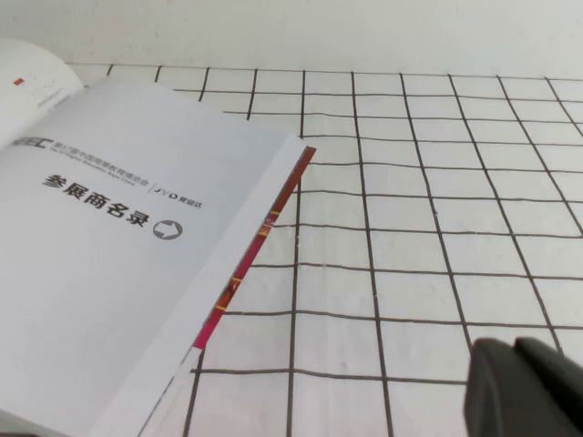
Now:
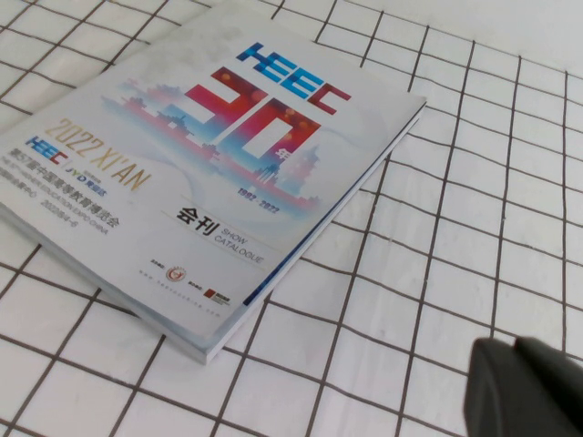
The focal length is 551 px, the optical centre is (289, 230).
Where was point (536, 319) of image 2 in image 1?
[506, 300]
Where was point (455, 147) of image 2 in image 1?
[364, 163]
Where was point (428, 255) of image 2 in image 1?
[369, 269]
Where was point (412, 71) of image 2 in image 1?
[300, 111]
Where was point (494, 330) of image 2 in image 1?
[466, 325]
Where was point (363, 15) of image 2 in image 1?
[238, 77]
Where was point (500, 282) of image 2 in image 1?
[454, 275]
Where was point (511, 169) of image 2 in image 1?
[427, 168]
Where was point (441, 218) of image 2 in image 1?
[371, 230]
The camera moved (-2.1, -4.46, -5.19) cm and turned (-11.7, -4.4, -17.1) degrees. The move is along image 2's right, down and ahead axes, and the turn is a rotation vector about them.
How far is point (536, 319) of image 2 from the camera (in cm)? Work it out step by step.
In image 1: (506, 300)
Lens distortion: small
With the camera's turn undone = (506, 300) rotated by (11.7, 4.4, 17.1) degrees = (537, 257)
Parallax in y = 257 - 319 = -62 px
Pixels from centre = 257 - 230 = 27 px
Depth = (focal length * move down - pixels from centre * move ahead) / parallax = (551 * (-4.46) - 27 * (-5.19)) / (-62) = (-2457.46 - (-140.13)) / (-62) = -2317.33 / (-62) = 37.4 cm
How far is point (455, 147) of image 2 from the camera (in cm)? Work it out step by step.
In image 1: (364, 163)
Lens distortion: small
With the camera's turn undone = (364, 163) rotated by (11.7, 4.4, 17.1) degrees = (446, 78)
Parallax in y = 78 - 147 = -69 px
Pixels from centre = 78 - 230 = -152 px
Depth = (focal length * move down - pixels from centre * move ahead) / parallax = (551 * (-4.46) - (-152) * (-5.19)) / (-69) = (-2457.46 - 788.88) / (-69) = -3246.34 / (-69) = 47.0 cm
